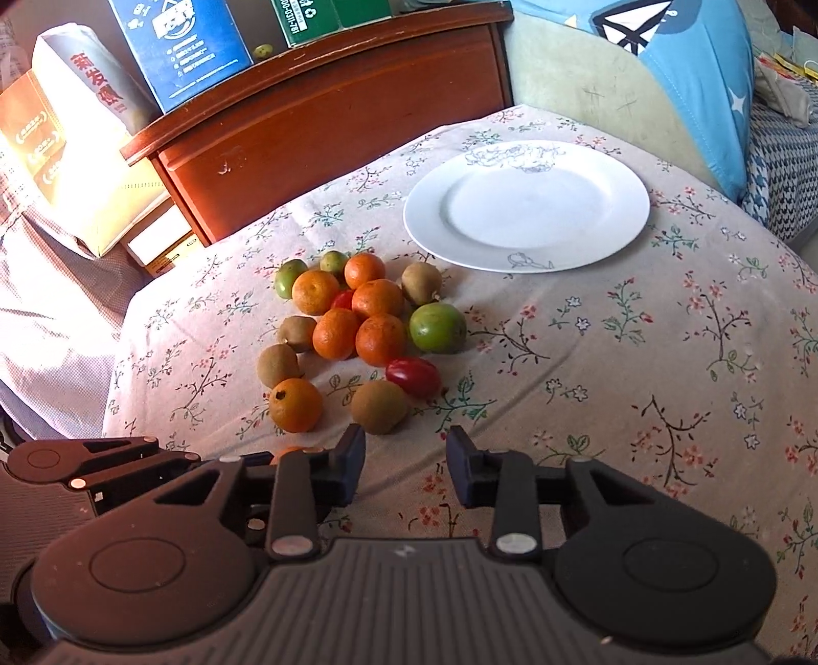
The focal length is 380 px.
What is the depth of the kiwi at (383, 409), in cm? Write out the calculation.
True span ~ 2.8 cm
Opposite edges: (358, 387), (398, 423)
Span in pixels = sqrt((398 - 358)**2 + (423 - 387)**2) = 54 px
Depth = focal length * true span / span in pixels = 380 * 2.8 / 54 = 19.7 cm
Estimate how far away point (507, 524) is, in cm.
6.3
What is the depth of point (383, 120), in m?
0.402
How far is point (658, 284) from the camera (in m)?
0.204
